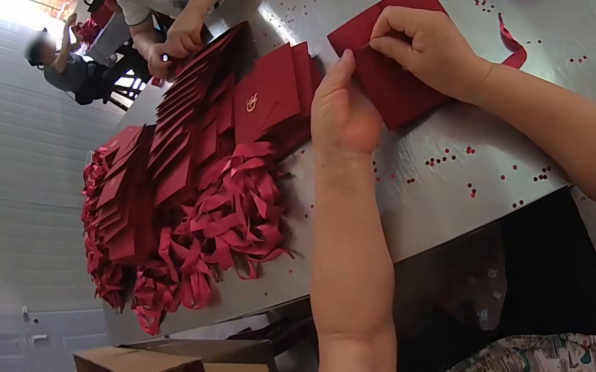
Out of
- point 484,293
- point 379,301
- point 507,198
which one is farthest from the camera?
point 484,293

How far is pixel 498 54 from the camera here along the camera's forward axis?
301mm

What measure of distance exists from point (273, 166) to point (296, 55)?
171mm

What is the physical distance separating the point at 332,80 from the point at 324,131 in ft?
0.18

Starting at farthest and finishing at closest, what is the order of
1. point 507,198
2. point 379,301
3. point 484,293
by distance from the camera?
point 484,293 → point 379,301 → point 507,198

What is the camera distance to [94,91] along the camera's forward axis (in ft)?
5.75

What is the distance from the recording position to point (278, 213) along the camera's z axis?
448 mm

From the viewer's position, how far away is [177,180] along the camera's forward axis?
1.715ft

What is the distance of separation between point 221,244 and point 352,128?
11.10 inches

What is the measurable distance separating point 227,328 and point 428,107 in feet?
4.89

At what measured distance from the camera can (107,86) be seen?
1.86m

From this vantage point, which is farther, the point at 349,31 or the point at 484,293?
the point at 484,293

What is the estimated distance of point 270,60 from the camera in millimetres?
482

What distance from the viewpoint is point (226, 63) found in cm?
57.1

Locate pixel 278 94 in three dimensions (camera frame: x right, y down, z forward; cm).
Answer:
(-3.1, -13.1, 44.5)

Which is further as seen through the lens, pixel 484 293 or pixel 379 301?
pixel 484 293

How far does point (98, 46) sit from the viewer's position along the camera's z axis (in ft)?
4.61

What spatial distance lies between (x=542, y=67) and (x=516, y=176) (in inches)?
5.48

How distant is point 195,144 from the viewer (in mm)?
539

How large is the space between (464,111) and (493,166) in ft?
0.24

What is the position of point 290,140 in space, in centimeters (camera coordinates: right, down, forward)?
(-1.2, -6.7, 46.4)

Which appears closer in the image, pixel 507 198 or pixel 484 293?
pixel 507 198

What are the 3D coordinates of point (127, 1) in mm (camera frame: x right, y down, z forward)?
(-533, -549, 734)
